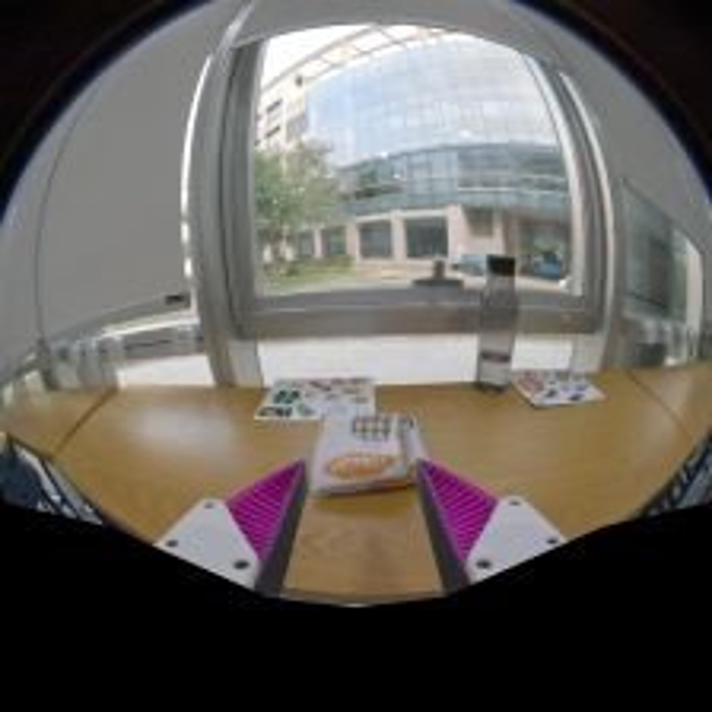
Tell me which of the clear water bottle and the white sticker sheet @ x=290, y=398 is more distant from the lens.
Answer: white sticker sheet
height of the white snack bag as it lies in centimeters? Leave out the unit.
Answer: 4.6
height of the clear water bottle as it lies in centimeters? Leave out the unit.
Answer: 23.6
